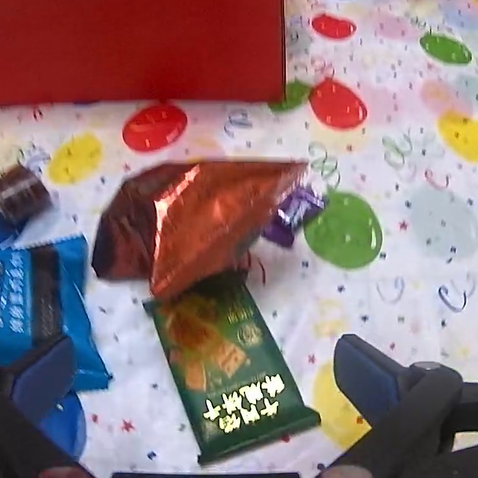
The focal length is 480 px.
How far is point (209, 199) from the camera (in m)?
0.20
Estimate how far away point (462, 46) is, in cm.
36.5
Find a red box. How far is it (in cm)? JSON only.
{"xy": [115, 35], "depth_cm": 29.4}
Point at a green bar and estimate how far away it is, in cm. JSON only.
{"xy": [231, 370], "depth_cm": 20.3}
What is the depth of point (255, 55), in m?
0.30
